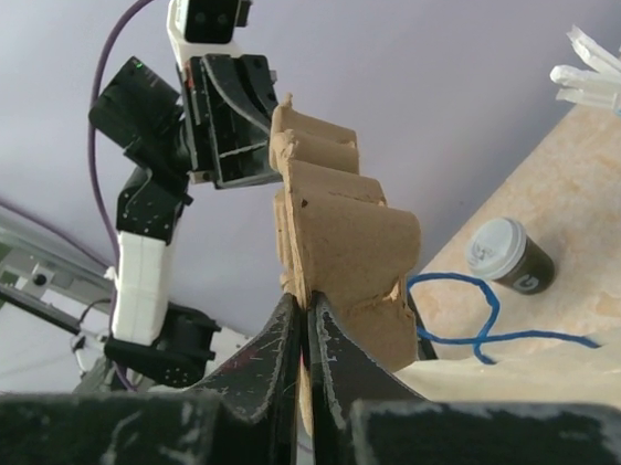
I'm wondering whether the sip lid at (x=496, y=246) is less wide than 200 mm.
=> yes
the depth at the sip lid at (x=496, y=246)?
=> About 61.7 cm from the camera.
